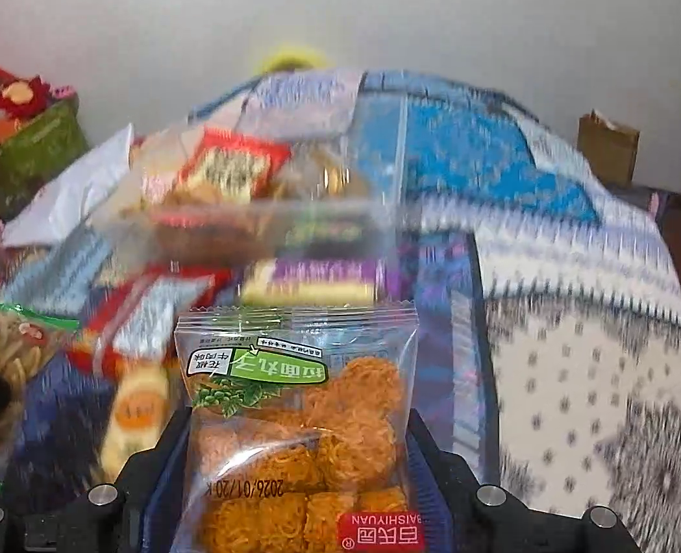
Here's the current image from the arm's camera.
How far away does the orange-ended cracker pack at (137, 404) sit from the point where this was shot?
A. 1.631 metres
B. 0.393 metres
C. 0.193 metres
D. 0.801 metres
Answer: C
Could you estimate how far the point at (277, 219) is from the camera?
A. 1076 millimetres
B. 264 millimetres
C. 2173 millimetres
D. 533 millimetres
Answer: B
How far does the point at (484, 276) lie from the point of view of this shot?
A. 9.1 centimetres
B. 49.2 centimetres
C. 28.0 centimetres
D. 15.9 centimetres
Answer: C
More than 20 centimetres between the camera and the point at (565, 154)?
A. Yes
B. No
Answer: A
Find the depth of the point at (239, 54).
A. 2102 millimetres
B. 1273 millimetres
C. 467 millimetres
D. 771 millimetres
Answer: B
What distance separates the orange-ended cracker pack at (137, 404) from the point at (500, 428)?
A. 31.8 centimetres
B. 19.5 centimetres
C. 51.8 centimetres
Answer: B
